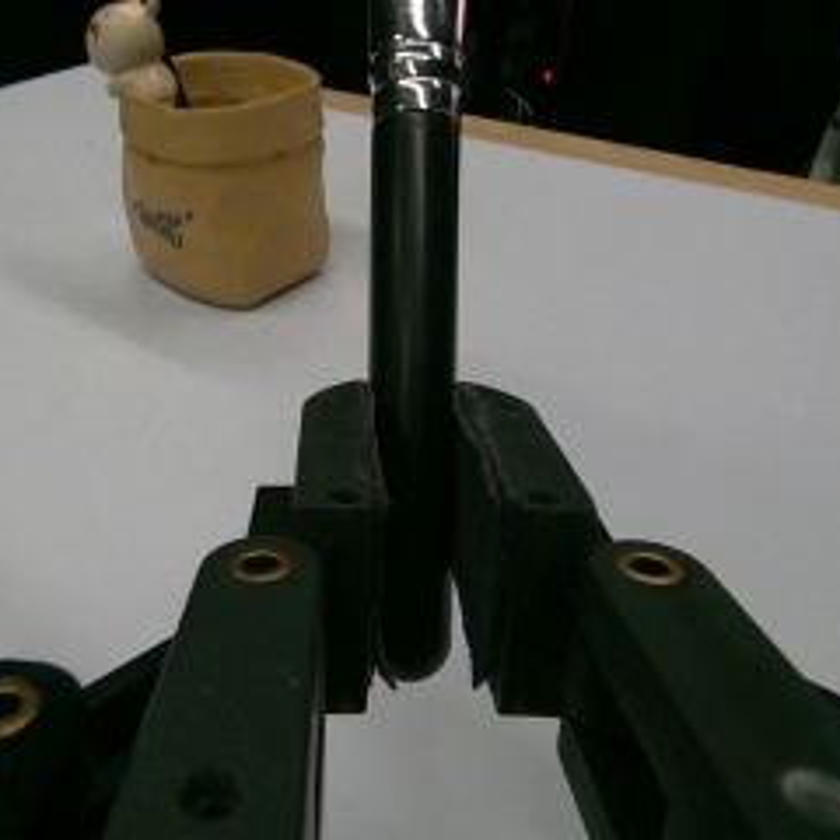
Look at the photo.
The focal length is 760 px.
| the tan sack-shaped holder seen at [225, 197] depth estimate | 26.8 cm. |
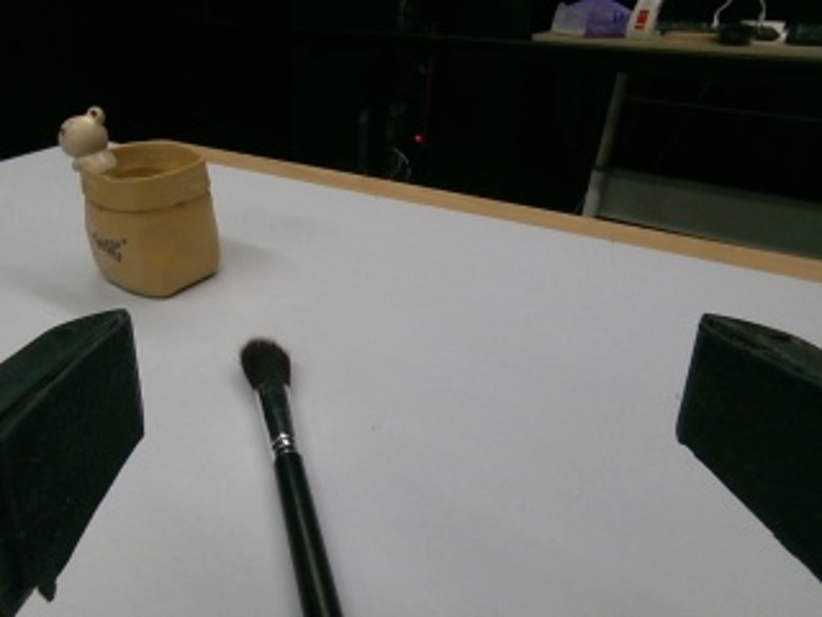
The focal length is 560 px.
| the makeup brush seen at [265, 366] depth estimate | 25.9 cm. |
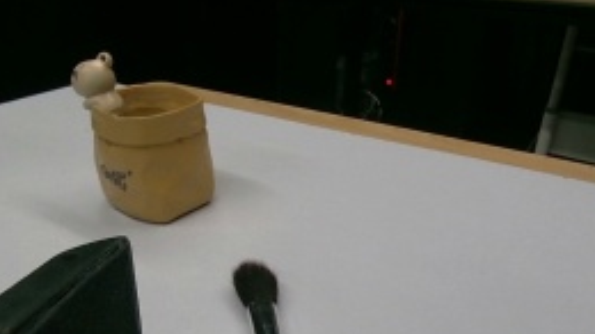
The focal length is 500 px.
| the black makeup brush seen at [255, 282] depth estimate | 25.9 cm. |
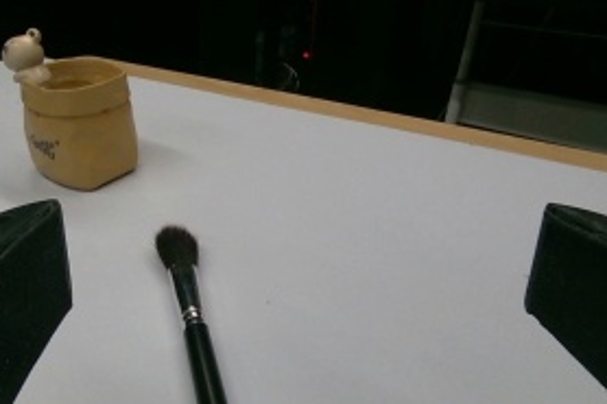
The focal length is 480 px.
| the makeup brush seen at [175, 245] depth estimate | 26.1 cm. |
